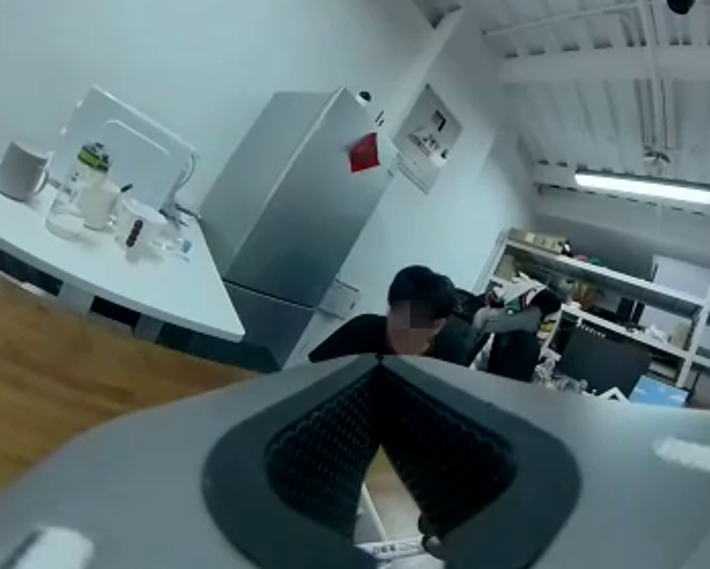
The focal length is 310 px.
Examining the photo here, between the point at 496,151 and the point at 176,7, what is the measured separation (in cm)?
280.8

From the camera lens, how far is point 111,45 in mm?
925

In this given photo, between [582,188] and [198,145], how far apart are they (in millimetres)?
3922

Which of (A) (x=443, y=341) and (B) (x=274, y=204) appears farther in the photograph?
(A) (x=443, y=341)

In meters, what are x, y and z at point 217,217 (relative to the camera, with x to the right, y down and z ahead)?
(-0.596, -0.271, 1.247)

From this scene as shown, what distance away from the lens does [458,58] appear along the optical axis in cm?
172.0

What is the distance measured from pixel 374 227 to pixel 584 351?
1.818 meters

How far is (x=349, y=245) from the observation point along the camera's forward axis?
143.5 centimetres

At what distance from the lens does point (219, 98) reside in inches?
50.30

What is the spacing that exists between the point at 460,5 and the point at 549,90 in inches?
42.69

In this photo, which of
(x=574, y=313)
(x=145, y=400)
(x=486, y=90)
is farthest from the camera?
(x=574, y=313)

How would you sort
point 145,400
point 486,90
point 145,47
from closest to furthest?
point 145,400
point 145,47
point 486,90

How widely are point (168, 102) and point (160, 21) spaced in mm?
410

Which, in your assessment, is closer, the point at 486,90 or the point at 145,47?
the point at 145,47

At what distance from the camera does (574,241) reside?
11.693ft

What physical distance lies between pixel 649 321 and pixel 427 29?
246.72 inches

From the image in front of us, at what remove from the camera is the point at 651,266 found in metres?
2.949

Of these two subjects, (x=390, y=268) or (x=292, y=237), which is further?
(x=390, y=268)

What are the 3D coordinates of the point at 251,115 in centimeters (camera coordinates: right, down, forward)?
(-55.0, -85.2, 139.0)

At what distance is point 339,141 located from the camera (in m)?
1.109

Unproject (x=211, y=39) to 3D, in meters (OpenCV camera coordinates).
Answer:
(-0.739, -1.156, 1.131)

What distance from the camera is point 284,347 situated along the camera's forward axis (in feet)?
4.752

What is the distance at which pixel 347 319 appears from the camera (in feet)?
6.664
